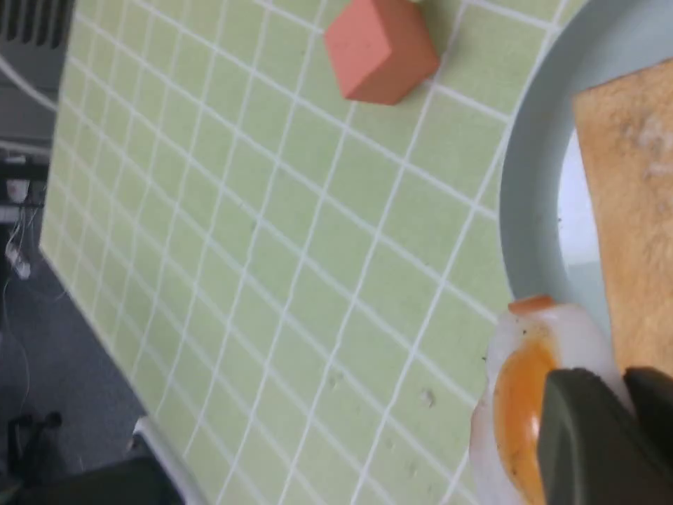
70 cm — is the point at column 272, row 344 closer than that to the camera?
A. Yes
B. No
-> A
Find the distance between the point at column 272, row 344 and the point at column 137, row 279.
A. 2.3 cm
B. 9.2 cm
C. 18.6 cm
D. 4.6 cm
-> C
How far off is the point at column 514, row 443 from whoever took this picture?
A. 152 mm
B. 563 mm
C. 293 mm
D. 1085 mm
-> A
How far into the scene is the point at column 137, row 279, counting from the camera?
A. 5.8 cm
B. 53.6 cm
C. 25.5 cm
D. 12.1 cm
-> B
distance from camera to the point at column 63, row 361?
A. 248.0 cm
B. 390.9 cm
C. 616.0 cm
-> A
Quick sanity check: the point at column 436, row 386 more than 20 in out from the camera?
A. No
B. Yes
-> A
